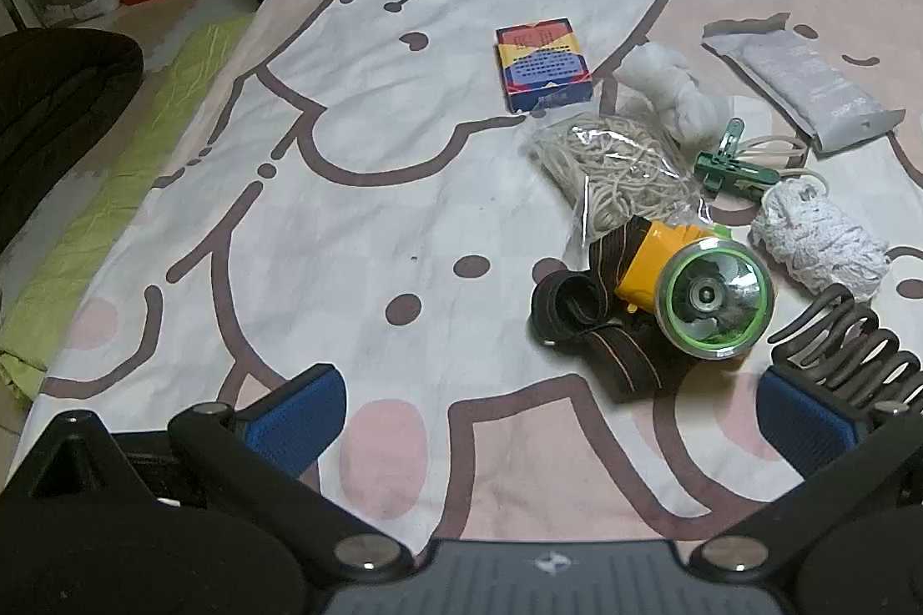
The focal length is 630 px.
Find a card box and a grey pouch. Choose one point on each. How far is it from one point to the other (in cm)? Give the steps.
Card box: pixel (544, 63), depth ≈ 44.1 cm
Grey pouch: pixel (811, 83), depth ≈ 40.9 cm
Gap in the image plane ≈ 19.1 cm
Depth gap = 44.1 - 40.9 = 3.2 cm
Total distance = sqrt(gap in the image plane^2 + depth gap^2) = sqrt(19.1^2 + 3.2^2) = 19.4 cm
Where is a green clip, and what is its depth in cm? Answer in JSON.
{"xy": [732, 167], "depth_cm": 35.7}
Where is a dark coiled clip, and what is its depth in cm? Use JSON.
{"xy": [861, 355], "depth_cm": 24.9}
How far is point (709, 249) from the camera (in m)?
0.25
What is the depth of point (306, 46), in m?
0.49
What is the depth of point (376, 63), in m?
0.47
